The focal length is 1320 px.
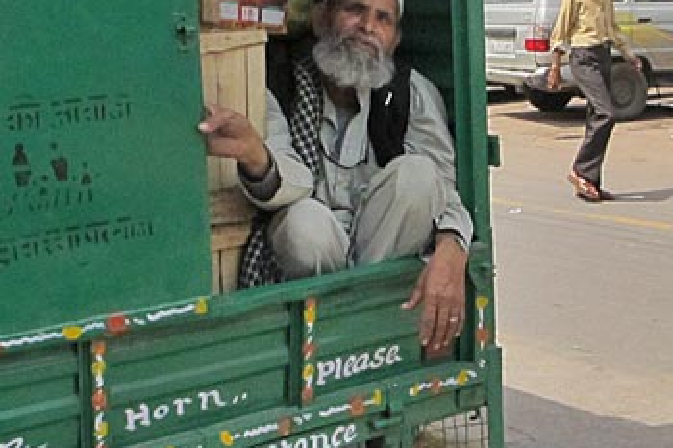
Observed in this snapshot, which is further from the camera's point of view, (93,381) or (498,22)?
(498,22)

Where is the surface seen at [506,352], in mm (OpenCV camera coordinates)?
(752, 566, 5953)

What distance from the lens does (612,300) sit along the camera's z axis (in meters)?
6.94

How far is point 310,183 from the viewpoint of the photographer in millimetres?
3210

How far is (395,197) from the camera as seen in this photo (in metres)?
3.23

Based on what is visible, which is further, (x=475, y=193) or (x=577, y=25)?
(x=577, y=25)

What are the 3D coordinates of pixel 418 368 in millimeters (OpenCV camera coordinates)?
(200, 352, 3304)

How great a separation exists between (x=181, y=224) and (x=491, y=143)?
1.09 metres

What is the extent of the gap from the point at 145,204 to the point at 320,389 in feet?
2.12

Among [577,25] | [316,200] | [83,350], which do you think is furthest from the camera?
[577,25]

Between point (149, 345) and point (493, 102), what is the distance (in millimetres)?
15075

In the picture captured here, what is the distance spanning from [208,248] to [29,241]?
43 centimetres

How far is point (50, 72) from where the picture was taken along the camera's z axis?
8.56ft

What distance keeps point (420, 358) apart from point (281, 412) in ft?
1.49

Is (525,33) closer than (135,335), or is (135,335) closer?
(135,335)

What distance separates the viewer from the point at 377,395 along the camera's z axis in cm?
318

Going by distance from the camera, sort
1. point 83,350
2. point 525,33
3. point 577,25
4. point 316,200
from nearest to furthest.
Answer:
1. point 83,350
2. point 316,200
3. point 577,25
4. point 525,33

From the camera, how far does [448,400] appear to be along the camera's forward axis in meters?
3.34

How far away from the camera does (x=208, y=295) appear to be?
2898 millimetres

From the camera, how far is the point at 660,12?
1544cm

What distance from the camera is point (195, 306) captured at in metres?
2.82

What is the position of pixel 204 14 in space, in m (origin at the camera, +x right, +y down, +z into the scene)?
(-0.32, -0.50, 3.13)

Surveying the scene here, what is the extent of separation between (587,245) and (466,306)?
528 centimetres
